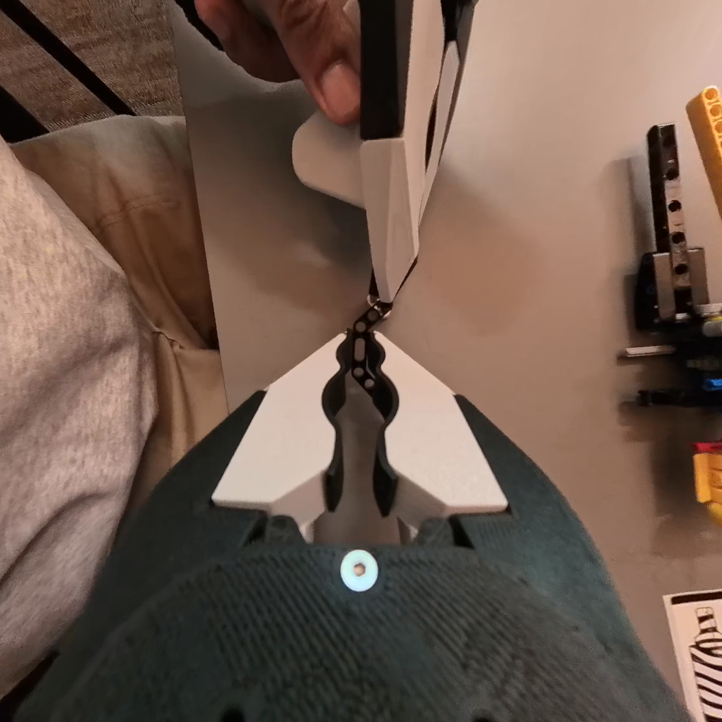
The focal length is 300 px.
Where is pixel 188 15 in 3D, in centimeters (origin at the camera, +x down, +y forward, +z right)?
(-15.4, 13.6, -7.7)

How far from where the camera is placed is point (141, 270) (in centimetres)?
23.9

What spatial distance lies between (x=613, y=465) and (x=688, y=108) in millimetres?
184

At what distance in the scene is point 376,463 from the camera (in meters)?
0.081

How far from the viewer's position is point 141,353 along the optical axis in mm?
202

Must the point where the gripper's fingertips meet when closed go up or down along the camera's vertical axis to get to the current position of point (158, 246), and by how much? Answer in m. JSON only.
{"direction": "up", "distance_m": 0.075}

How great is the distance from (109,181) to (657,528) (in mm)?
429

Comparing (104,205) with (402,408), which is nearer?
(402,408)

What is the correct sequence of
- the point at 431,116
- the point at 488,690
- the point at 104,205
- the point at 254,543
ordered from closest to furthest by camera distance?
the point at 488,690 → the point at 254,543 → the point at 431,116 → the point at 104,205

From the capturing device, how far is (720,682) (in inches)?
6.59

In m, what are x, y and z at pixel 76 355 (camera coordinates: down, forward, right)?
(-0.003, 0.161, -0.151)

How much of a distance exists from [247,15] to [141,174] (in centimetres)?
17.0

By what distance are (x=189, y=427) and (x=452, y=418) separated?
0.220 meters

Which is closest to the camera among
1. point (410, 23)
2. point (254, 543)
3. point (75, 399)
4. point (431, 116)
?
point (254, 543)

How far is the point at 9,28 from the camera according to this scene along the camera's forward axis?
924 mm

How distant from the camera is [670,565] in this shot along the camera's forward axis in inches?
6.67

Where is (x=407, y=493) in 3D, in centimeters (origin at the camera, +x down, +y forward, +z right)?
(3.0, 6.9, 1.1)

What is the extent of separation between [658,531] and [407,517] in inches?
7.54

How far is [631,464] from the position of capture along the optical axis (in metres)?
0.170

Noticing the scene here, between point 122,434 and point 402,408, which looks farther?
point 122,434

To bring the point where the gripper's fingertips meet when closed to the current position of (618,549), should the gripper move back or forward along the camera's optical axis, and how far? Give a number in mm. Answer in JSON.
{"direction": "forward", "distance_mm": 19}

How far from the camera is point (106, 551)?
0.593ft

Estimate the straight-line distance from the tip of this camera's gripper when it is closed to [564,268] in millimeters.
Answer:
123

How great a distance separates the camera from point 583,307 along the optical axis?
171mm

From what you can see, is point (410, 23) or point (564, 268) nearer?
point (410, 23)

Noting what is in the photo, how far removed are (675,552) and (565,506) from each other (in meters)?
0.186

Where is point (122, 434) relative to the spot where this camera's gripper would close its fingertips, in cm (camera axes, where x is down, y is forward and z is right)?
(5.8, 2.8, -14.2)
